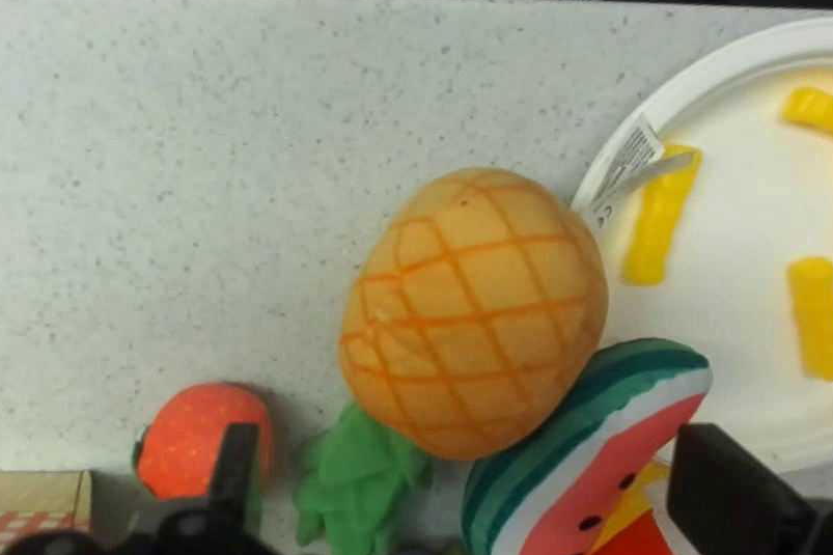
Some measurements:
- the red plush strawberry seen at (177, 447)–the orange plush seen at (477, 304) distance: 0.126 m.
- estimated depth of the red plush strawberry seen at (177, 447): 0.285 m.
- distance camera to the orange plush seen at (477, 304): 0.225 m.
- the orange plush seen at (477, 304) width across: 0.076 m.
